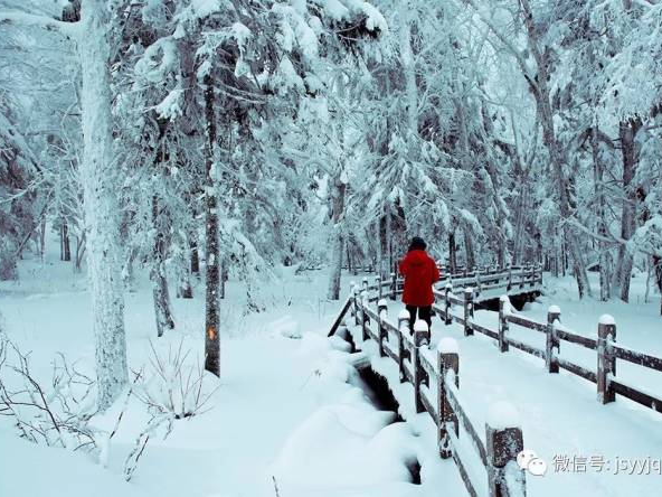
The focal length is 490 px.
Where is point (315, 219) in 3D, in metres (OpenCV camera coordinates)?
(-0.89, -1.69, 29.09)

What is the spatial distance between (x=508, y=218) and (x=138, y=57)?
30.7 meters

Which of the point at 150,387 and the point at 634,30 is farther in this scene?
the point at 634,30

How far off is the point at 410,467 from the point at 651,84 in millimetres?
9452

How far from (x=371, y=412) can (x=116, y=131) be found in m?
6.62

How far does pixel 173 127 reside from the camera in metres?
8.94

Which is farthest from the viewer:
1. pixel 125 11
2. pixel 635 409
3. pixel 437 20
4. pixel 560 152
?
pixel 560 152

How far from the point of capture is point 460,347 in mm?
10590

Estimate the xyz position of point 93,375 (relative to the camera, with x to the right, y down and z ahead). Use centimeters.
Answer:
(-479, 256, 989)

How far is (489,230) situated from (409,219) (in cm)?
898

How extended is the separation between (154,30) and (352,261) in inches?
1744

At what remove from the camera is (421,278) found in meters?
9.31

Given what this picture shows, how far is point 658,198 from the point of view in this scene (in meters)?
19.1

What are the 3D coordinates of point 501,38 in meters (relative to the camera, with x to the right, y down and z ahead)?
(6.46, -7.95, 18.70)

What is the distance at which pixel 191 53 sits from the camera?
26.5 feet

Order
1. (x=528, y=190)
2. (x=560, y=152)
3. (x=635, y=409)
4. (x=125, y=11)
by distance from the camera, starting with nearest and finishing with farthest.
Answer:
(x=635, y=409)
(x=125, y=11)
(x=560, y=152)
(x=528, y=190)

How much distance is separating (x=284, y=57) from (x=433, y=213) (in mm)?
14176

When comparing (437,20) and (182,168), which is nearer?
(182,168)

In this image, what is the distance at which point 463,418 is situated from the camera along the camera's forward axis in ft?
12.8

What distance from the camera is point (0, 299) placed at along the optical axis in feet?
67.3

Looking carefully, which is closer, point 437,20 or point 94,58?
point 94,58

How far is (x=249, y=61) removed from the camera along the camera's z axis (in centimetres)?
766

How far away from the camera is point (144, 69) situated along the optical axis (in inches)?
313
